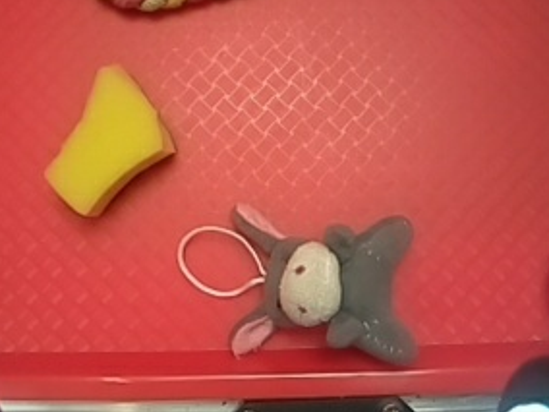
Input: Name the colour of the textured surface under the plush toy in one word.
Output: Red
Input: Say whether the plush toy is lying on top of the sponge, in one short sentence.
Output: No, the plush toy is not on top of the sponge.
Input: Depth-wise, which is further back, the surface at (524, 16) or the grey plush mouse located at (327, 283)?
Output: The surface at (524, 16).
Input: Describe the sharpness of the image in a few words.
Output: Slightly soft and low resolution
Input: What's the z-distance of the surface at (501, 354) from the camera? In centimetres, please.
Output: Approx. 34 cm.
